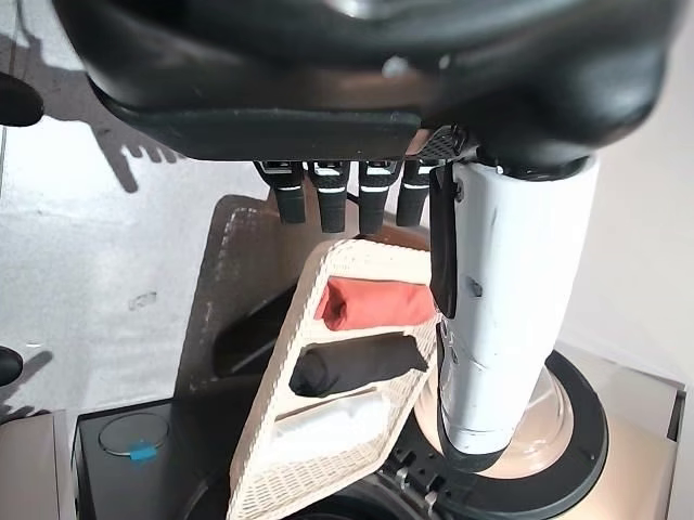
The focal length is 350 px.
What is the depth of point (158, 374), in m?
0.648
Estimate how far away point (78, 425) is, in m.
0.582
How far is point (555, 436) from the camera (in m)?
0.565
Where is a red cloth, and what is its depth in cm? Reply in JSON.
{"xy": [352, 303], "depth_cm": 41.7}
